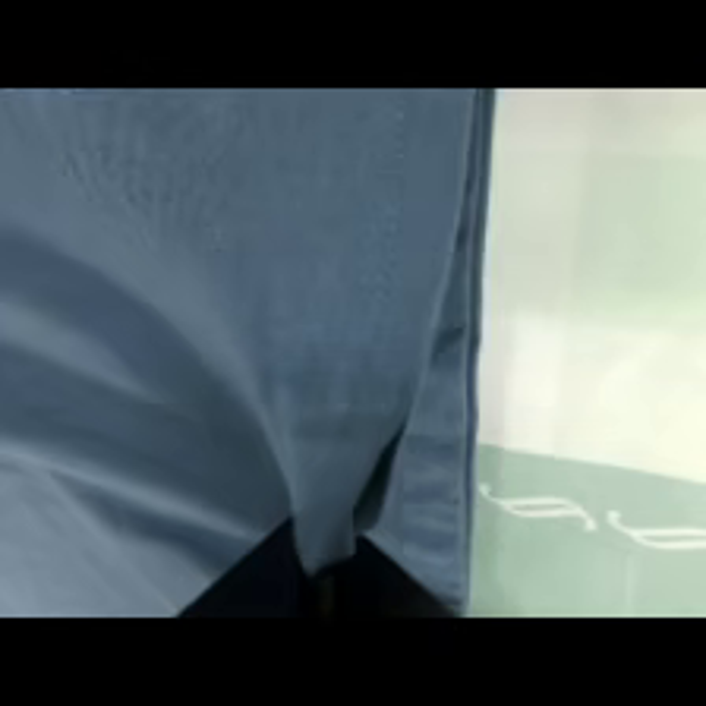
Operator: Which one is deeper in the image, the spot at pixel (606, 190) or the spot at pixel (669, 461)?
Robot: the spot at pixel (669, 461)
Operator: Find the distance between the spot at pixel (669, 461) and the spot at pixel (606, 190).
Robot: about 7.6 cm
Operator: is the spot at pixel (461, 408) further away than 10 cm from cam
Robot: yes
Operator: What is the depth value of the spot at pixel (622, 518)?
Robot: about 20.8 cm
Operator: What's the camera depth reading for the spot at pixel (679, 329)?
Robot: about 17.1 cm
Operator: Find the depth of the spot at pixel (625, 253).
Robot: about 16.7 cm
